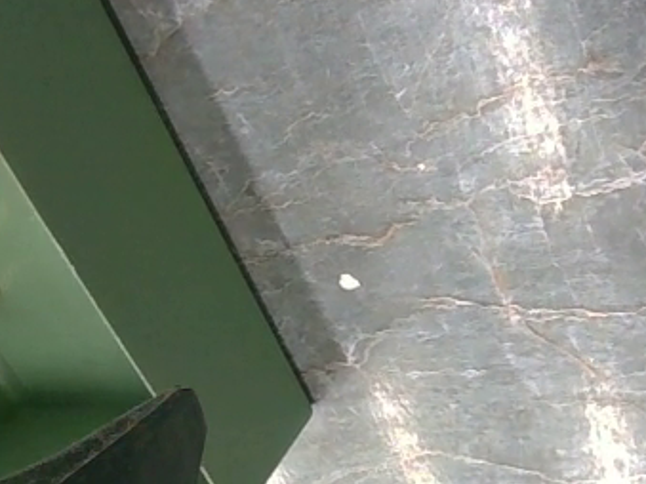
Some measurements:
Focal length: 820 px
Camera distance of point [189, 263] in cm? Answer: 27.4 cm
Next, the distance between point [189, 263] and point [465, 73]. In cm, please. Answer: 11.1 cm
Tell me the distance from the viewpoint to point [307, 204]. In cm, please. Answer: 26.6 cm
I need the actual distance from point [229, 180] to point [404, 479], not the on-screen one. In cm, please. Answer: 13.4 cm
